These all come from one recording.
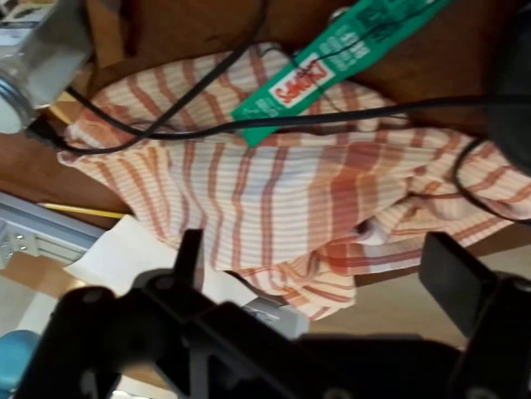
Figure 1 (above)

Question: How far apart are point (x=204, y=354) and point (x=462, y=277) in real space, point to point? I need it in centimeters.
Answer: 9 cm

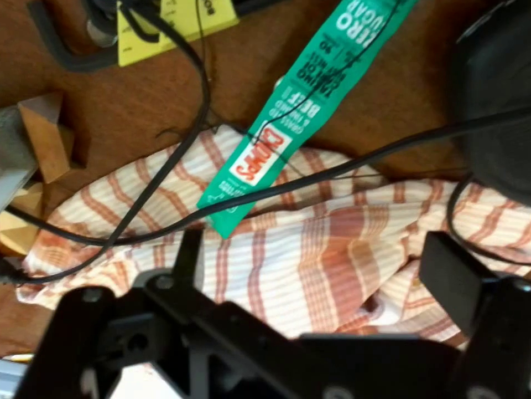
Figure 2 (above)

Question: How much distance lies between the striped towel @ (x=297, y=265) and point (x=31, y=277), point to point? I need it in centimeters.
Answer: 26 cm

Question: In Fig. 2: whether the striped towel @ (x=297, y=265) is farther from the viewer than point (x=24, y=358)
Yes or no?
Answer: No

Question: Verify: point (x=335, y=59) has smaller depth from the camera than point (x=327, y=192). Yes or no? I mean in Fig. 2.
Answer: Yes

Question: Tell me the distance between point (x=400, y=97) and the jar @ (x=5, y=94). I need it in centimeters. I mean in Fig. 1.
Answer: 26 cm

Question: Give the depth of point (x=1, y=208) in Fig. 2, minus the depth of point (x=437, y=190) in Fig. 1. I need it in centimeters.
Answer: -13 cm

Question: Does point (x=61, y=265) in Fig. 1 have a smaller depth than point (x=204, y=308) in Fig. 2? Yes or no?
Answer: No

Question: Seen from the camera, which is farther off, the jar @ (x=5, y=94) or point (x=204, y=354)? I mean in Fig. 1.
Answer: The jar @ (x=5, y=94)

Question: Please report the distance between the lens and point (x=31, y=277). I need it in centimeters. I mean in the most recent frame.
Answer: 37 cm

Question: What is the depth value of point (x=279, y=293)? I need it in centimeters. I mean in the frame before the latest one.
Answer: 51 cm

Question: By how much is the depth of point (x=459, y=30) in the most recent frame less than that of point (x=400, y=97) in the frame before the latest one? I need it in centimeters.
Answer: 7 cm

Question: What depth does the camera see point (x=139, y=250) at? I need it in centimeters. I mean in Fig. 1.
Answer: 53 cm

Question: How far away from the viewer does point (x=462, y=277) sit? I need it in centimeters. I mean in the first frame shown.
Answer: 14 cm

